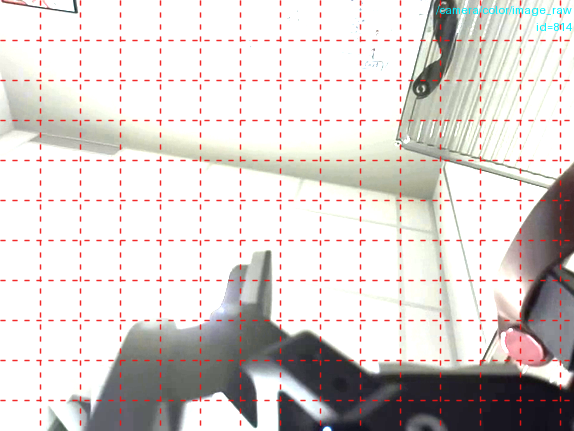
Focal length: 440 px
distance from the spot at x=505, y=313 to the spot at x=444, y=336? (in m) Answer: 1.81 m
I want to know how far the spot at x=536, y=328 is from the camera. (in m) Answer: 0.14 m
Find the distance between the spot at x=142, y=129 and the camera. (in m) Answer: 2.81 m
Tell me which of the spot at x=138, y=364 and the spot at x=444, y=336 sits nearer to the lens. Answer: the spot at x=138, y=364
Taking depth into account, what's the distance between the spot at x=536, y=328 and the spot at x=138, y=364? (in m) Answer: 0.12 m
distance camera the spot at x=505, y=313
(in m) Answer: 0.16 m
